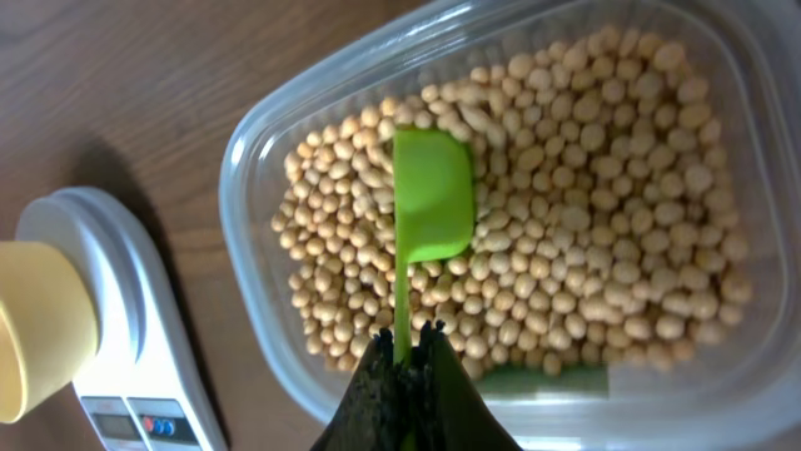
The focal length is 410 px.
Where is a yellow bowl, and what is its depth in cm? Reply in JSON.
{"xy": [48, 320], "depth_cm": 24.0}
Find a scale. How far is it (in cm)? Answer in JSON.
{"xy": [140, 392], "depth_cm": 29.6}
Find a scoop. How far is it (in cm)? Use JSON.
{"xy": [434, 217], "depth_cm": 11.8}
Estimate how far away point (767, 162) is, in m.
0.085
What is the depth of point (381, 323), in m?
0.143
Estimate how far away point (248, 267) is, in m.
0.146
